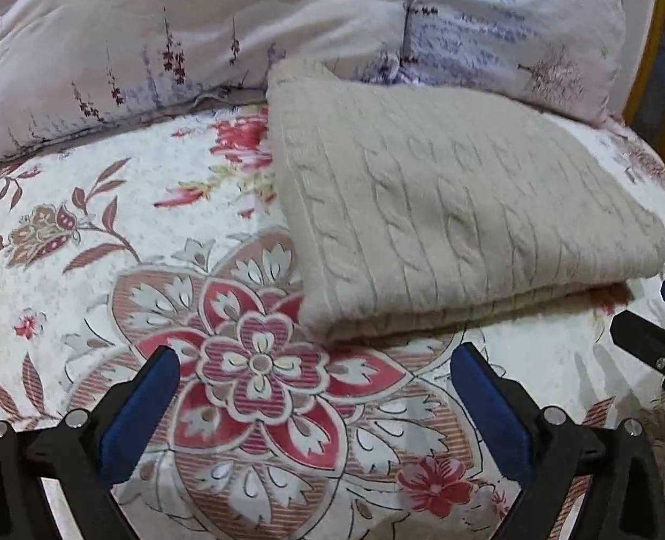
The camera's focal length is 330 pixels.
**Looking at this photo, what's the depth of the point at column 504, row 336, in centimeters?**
It's 14.3 cm away.

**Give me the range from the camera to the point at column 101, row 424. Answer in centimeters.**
The point at column 101, row 424 sits about 6.2 cm away.

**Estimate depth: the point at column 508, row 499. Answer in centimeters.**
Estimated at 9.5 cm.

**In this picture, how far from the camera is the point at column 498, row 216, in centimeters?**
Around 12.7 cm.

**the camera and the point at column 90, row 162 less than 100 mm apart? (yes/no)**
no

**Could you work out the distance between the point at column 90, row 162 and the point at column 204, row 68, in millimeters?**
That's roughly 136 mm.

